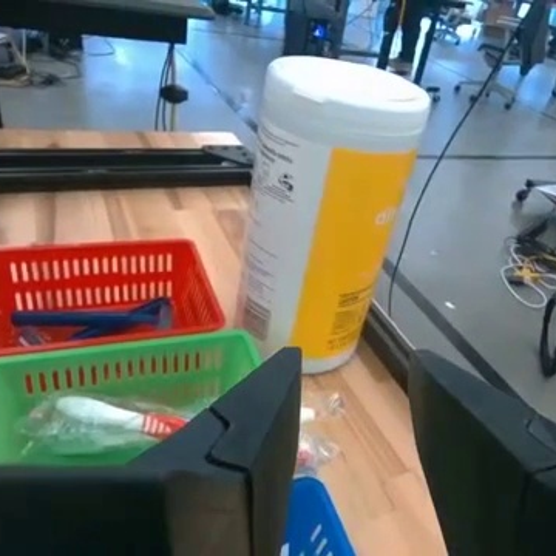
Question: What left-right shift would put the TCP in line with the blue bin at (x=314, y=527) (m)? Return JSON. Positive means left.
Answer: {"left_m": 0.013}

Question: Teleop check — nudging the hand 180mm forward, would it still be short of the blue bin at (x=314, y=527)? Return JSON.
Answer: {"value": false}

